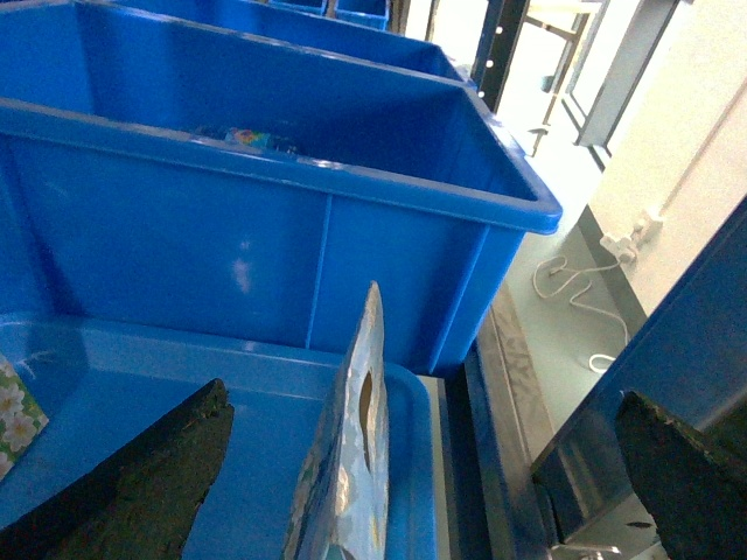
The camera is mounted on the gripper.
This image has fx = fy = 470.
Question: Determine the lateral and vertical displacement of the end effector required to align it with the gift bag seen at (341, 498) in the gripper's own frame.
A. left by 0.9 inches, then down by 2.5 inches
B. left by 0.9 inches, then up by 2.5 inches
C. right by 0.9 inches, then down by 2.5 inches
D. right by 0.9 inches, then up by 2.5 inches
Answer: A

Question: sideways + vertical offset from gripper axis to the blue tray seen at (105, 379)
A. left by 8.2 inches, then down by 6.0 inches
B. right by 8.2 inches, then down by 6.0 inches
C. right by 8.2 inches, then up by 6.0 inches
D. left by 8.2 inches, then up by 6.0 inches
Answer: A

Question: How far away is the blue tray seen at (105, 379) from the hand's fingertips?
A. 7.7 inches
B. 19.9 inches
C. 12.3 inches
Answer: C

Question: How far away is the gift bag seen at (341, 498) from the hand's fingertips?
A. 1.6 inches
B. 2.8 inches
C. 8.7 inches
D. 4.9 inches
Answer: B

